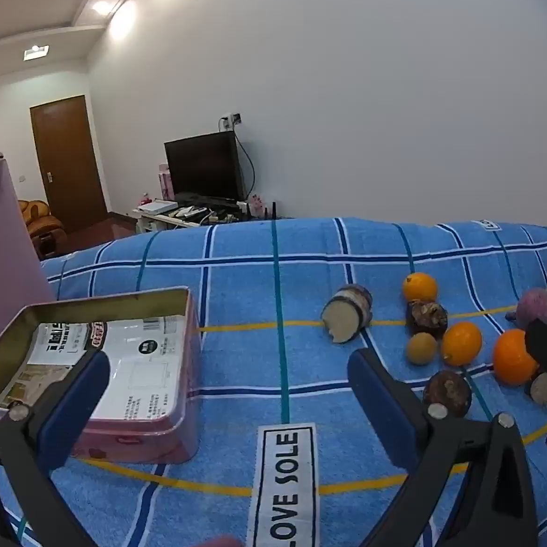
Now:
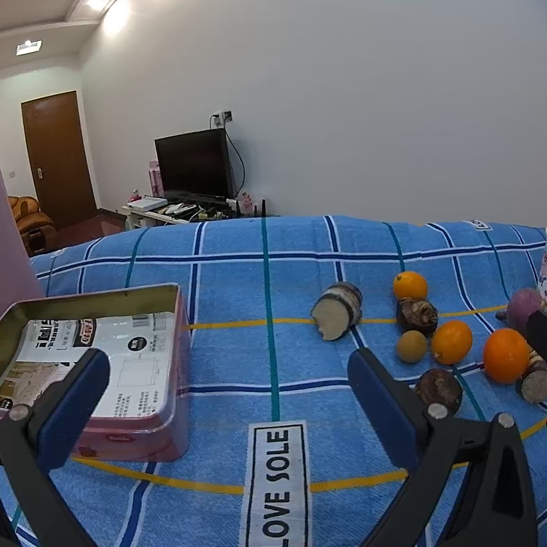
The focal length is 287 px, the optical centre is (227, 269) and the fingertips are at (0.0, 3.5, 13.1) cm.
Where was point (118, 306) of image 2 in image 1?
[128, 309]
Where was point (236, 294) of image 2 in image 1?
[247, 296]
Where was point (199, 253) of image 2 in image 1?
[209, 256]
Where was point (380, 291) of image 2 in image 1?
[390, 293]
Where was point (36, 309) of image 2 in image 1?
[47, 312]
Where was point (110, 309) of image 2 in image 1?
[121, 312]
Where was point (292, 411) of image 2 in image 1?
[301, 414]
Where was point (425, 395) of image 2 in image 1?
[434, 398]
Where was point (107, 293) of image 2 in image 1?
[118, 296]
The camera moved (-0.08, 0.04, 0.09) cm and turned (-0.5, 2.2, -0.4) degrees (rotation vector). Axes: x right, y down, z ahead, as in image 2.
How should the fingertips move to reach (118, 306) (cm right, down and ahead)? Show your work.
Match in image 1: (128, 309)
Lens distortion: small
Corrected for the turn = (128, 309) rotated by (0.5, -2.2, 0.4) degrees = (115, 306)
Disparity in x = 115 − 118 = -3 px, too small to triangulate
Depth ≈ 27.3 cm
Right of the camera ≈ -11.1 cm
Down from the camera ≈ 3.8 cm
Offset = (right, down, depth) − fingertips = (-11.1, 3.8, 27.3) − (0.0, 3.5, 13.1) = (-11.1, 0.3, 14.2) cm
If I closed now, would that point be between the fingertips? no
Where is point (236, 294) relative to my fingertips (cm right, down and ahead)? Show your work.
Match in image 1: (247, 296)
Lens distortion: small
Corrected for the turn = (247, 296) rotated by (0.5, -2.2, 0.4) degrees = (236, 294)
Disparity in x = 236 − 236 = 0 px, too small to triangulate
Depth ≈ 29.5 cm
Right of the camera = (x − centre x) × depth / focal length = (236 − 227) × 29.5 / 287 = 0.9 cm
Down from the camera = (y − centre y) × depth / focal length = (294 − 269) × 29.5 / 287 = 2.6 cm
Offset = (right, down, depth) − fingertips = (0.9, 2.6, 29.5) − (0.0, 3.5, 13.1) = (0.9, -0.9, 16.4) cm
If I closed now, would that point be between the fingertips? no
